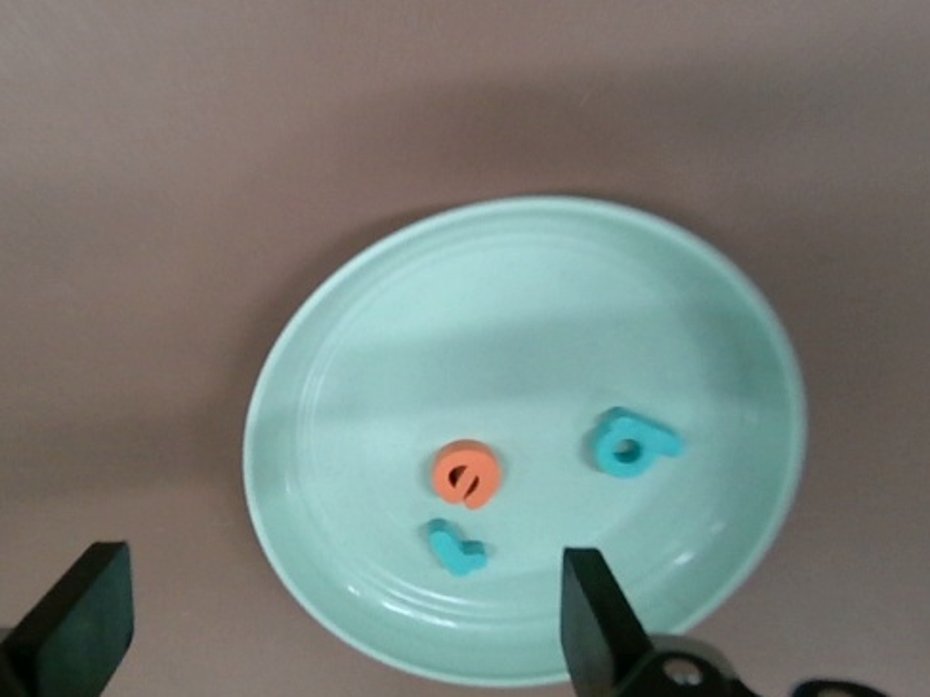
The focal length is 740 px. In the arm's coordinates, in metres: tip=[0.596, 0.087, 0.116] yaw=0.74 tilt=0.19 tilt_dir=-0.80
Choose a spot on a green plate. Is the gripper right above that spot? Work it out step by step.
Green plate: pixel (359, 352)
Spot straight below the gripper: (367, 368)
Gap right in the picture ≈ -0.002 m
Gap up in the picture ≈ 0.007 m
Picture right, in the arm's axes = (cos(yaw), sin(yaw)) = (cos(0.74), sin(0.74)) = (0.738, 0.674)
Picture up, in the arm's axes = (-sin(yaw), cos(yaw)) = (-0.674, 0.738)
Move = gap right × picture right + gap up × picture up = -0.002 × (0.738, 0.674) + 0.007 × (-0.674, 0.738) = (-0.006, 0.004) m
Target = tip + move = (0.596, 0.087) + (-0.006, 0.004) = (0.590, 0.091) m
Distance to move = √((-0.006)² + 0.004²) = 0.007 m
Lined up (within 0.02 m)? 0.007 < 0.02, so yes
